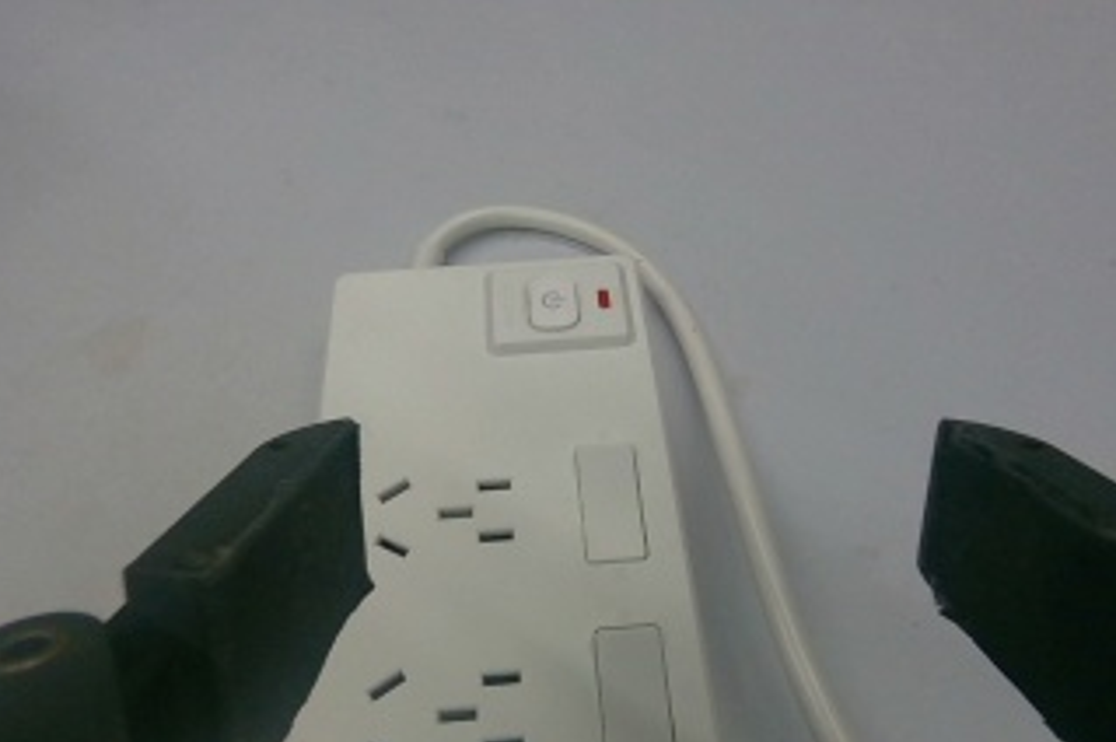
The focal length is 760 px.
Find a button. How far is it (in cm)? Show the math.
Location: (627, 645)
Endpoints: (603, 707), (669, 699)
Size in the image = sqrt((669 - 603)**2 + (707 - 699)**2) = 66 px
Actual size ~ 1.3 cm
Depth = focal length * actual size / size in the image = 760 * 1.3 / 66 = 15.0 cm
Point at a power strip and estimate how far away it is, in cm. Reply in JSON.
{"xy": [509, 712], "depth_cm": 15.2}
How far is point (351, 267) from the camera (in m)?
0.25
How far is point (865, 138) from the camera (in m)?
0.28
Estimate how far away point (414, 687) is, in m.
0.15
